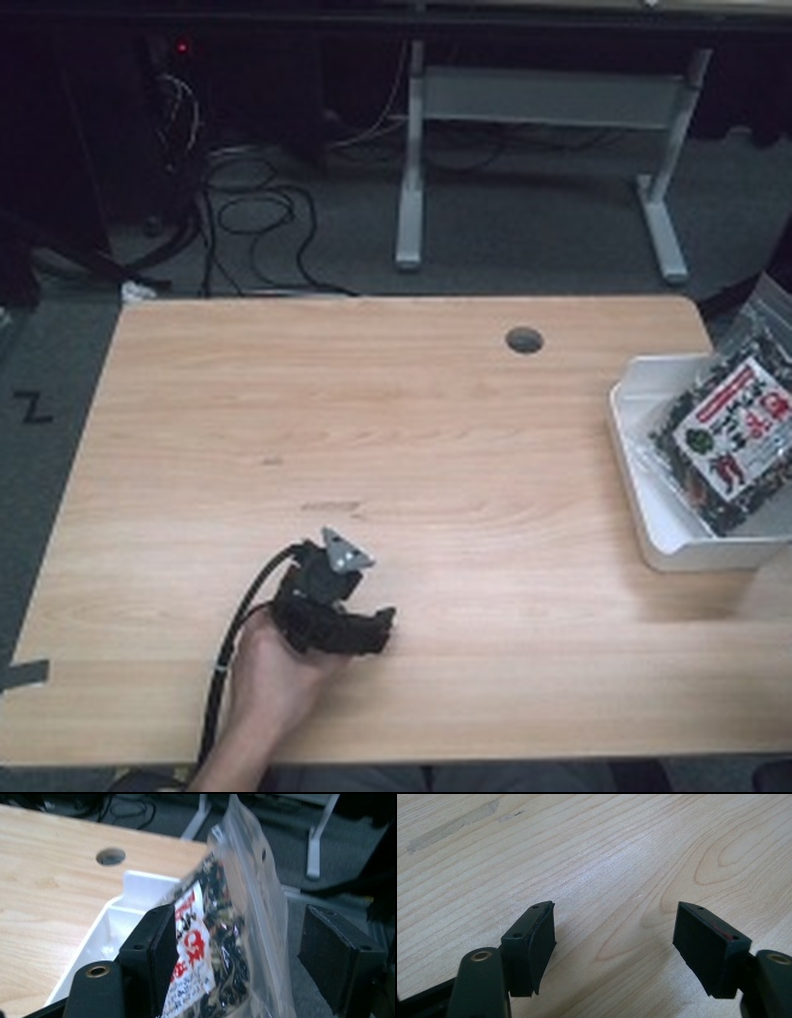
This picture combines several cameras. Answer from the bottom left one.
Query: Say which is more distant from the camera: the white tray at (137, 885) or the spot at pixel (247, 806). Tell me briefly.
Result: The spot at pixel (247, 806) is the more distant one.
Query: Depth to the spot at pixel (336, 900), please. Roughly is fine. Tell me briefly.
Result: That's 121 cm.
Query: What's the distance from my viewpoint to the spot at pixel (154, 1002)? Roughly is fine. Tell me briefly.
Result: I'd say 8 cm.
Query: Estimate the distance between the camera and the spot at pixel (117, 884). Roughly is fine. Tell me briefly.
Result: Its depth is about 42 cm.
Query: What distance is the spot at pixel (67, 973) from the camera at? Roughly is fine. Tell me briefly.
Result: Close to 27 cm.
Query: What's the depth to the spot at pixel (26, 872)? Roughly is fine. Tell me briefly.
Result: Close to 43 cm.
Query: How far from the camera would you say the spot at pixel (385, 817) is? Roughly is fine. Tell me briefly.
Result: I'd estimate 162 cm.
